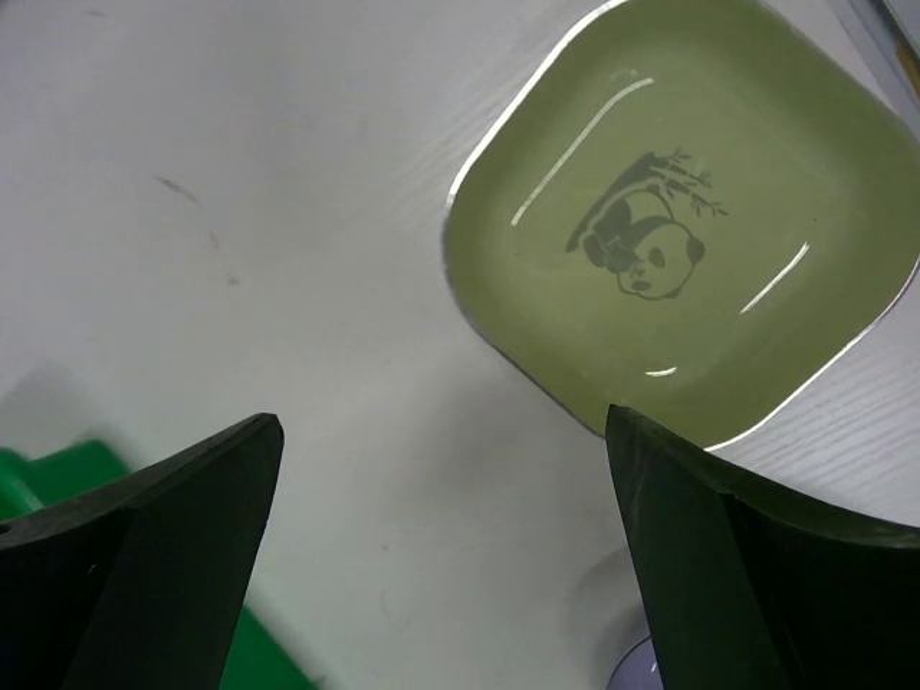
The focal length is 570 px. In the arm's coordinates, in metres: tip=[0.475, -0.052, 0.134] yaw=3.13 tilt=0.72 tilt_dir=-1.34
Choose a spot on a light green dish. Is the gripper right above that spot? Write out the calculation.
Light green dish: at (684, 216)
Where the gripper would land: (501, 351)
Error right in the picture ≈ 0.074 m
Error up in the picture ≈ 0.058 m
Picture right, in the arm's axes = (cos(yaw), sin(yaw)) = (cos(3.13), sin(3.13)) = (-1.000, 0.012)
Picture up, in the arm's axes = (-sin(yaw), cos(yaw)) = (-0.012, -1.000)
Move = error right × picture right + error up × picture up = 0.074 × (-1.000, 0.012) + 0.058 × (-0.012, -1.000) = (-0.075, -0.057) m
Target = tip + move = (0.475, -0.052) + (-0.075, -0.057) = (0.400, -0.109) m
Distance to move = √((-0.075)² + (-0.057)²) = 0.094 m
Lined up (within 0.02 m)? 0.094 ≥ 0.02, so no
